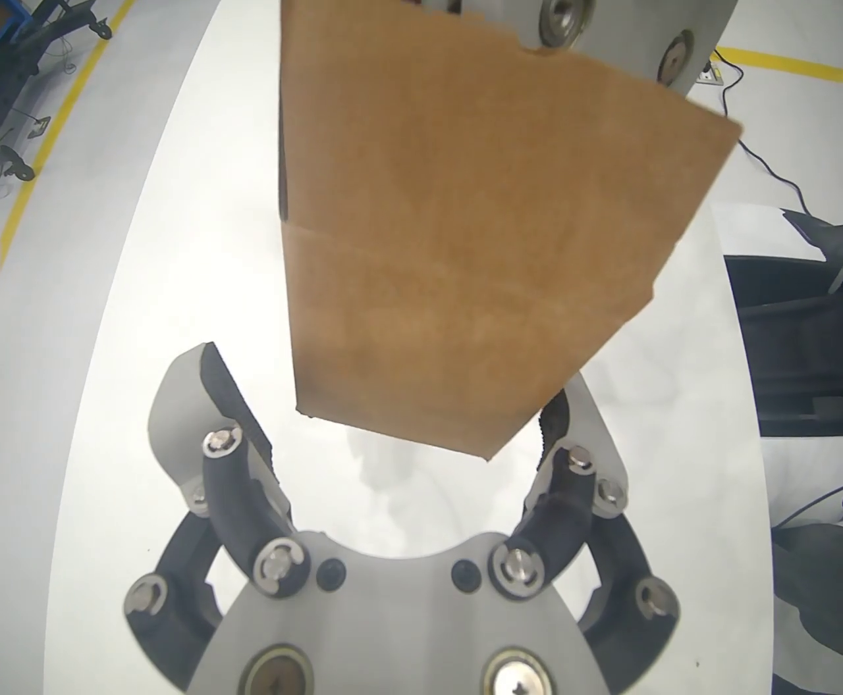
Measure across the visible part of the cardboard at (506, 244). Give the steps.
Physical span ≈ 6.8 cm
Edges: (283, 189), (653, 281)
Span in the image = √((653 - 283)² + (281 - 189)²) = 381 px
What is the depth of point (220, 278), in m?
0.295
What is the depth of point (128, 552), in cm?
23.7
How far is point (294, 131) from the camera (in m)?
0.045
